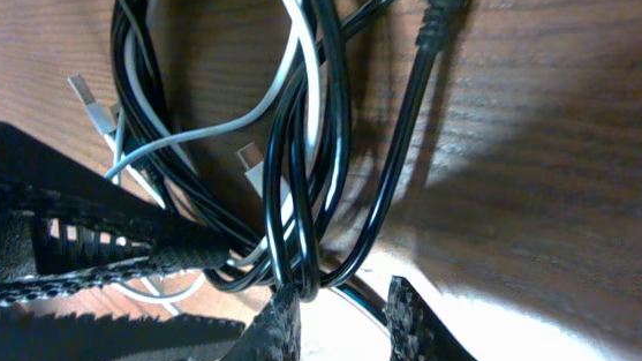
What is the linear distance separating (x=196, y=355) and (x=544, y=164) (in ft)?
0.337

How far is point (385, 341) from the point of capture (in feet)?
0.378

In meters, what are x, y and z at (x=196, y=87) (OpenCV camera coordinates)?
(-0.047, -0.036, 0.144)

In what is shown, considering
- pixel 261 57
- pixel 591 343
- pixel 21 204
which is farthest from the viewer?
pixel 261 57

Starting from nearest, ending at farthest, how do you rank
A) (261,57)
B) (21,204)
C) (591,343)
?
(591,343)
(21,204)
(261,57)

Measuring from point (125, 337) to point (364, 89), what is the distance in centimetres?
8.8

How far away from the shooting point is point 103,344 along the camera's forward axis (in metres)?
0.089

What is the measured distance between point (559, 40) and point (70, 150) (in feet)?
0.846

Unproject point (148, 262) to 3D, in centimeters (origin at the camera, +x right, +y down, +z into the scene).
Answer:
(-5.9, 2.8, 13.0)

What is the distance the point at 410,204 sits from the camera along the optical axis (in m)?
0.099

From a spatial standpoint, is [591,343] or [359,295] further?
[359,295]

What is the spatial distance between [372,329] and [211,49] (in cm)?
11.0

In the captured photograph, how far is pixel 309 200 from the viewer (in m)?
0.095

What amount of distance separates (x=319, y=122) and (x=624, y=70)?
6.4 centimetres

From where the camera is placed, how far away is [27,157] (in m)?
0.101

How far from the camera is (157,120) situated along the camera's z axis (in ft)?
0.476

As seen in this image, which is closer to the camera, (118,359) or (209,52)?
(118,359)

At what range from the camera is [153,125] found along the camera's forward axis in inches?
5.71

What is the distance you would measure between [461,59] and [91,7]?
0.582 feet

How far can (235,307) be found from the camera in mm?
162

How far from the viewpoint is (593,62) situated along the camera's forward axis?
0.069m

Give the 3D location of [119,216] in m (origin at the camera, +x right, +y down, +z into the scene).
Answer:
(-0.059, 0.010, 0.111)

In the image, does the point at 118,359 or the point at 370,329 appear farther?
the point at 370,329
